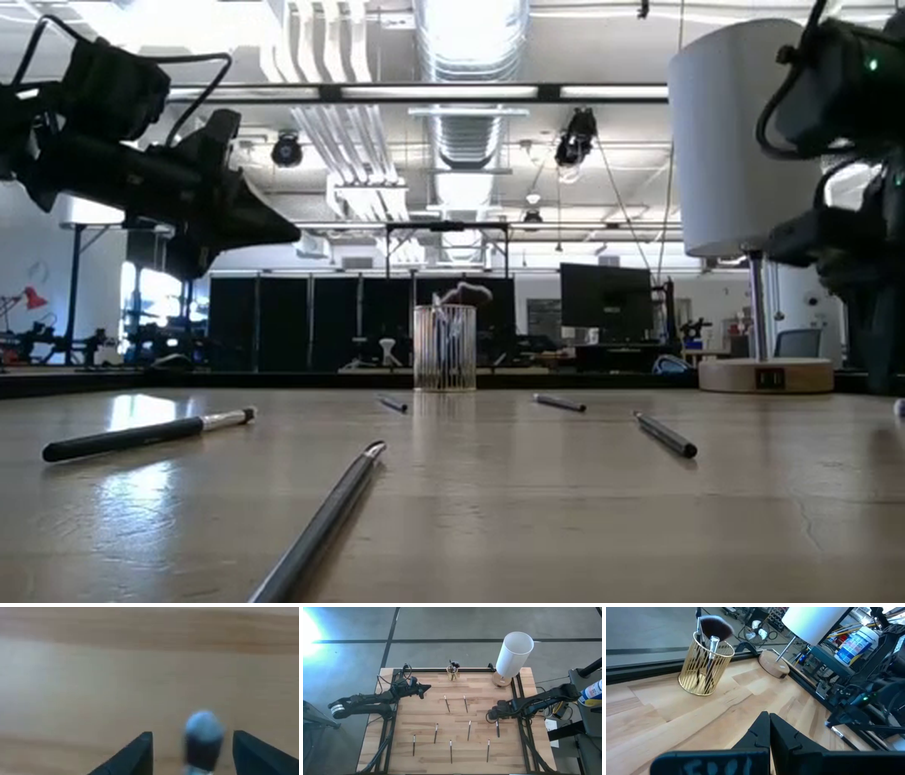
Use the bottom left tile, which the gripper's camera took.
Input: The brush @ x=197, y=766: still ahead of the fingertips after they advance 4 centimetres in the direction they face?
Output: No.
